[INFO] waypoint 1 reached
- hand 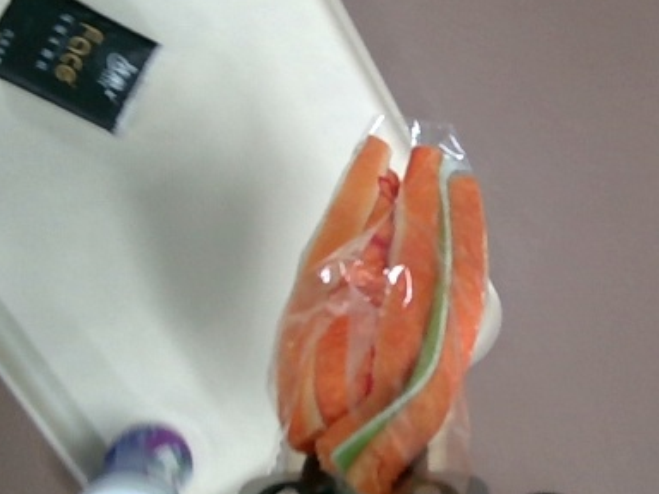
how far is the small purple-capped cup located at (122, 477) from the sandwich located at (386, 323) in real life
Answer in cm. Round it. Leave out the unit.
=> 26
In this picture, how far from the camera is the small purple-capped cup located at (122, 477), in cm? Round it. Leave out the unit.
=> 36
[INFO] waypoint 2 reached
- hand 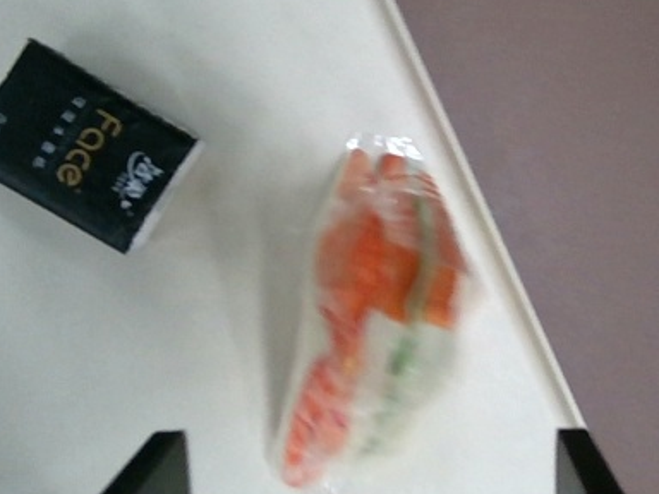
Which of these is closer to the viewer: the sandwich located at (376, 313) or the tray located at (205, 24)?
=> sandwich
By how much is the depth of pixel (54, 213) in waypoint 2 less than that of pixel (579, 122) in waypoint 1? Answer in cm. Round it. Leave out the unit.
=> 14
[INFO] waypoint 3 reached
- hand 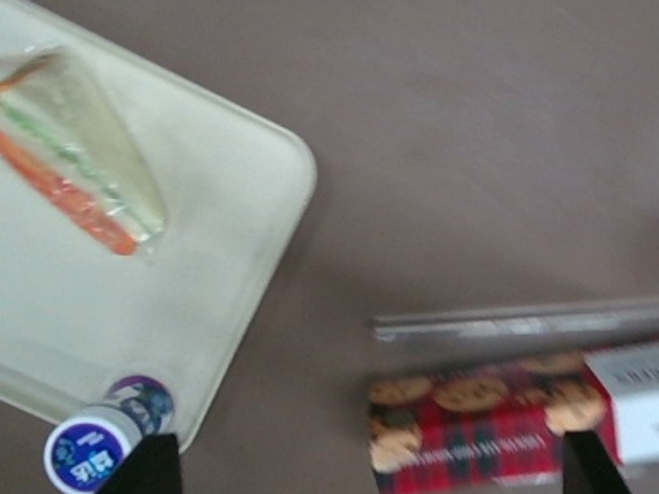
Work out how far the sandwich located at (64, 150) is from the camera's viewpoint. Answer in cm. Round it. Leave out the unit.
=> 42
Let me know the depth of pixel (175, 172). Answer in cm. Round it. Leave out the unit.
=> 49
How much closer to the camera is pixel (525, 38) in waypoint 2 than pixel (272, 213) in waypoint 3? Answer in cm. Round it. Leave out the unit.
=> 20
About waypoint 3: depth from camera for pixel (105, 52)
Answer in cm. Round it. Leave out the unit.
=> 48
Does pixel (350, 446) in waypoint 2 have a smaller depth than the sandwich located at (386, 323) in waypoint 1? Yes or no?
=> no
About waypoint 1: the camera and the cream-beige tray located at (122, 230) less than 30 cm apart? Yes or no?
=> no
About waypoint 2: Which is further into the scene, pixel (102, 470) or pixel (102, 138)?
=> pixel (102, 470)
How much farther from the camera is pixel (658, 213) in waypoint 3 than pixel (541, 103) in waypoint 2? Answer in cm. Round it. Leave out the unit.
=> 17
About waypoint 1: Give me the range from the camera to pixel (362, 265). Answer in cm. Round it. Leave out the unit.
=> 16
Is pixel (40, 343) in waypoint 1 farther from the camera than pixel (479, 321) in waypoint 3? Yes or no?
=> no
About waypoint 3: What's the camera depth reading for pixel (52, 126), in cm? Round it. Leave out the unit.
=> 41
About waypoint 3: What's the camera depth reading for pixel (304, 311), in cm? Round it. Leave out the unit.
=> 50
